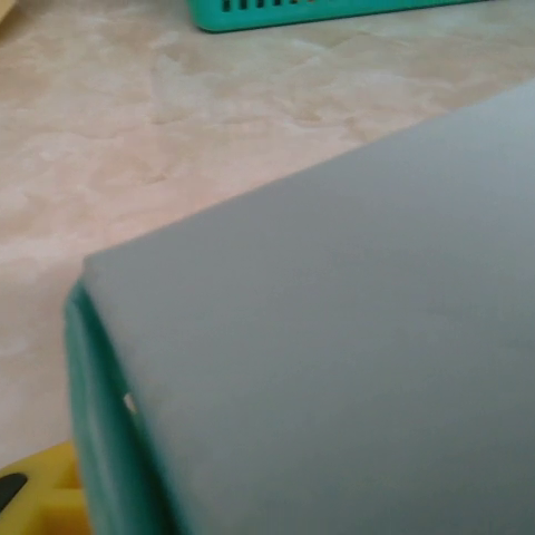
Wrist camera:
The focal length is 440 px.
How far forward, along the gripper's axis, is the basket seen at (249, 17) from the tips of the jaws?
24.6 centimeters.
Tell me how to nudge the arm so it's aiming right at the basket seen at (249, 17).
Right 1.3 centimeters, up 9.5 centimeters.
